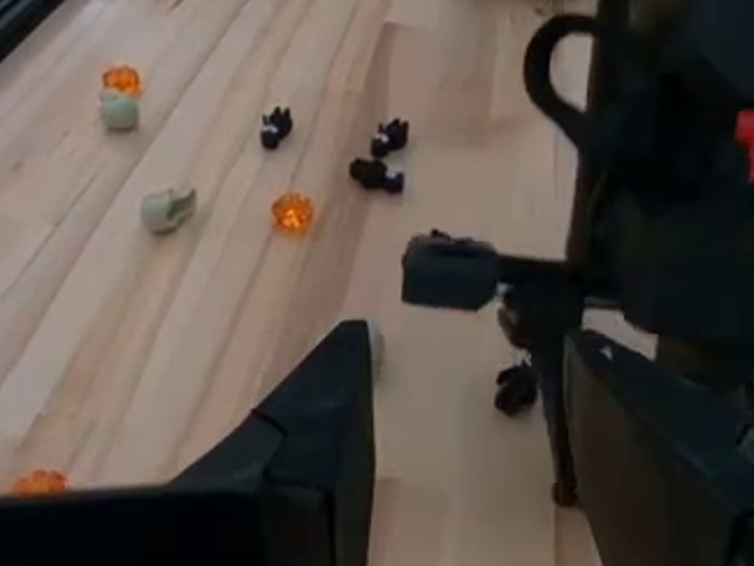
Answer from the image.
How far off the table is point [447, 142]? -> Approx. 0.000 metres.
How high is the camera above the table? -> Approx. 0.301 metres.
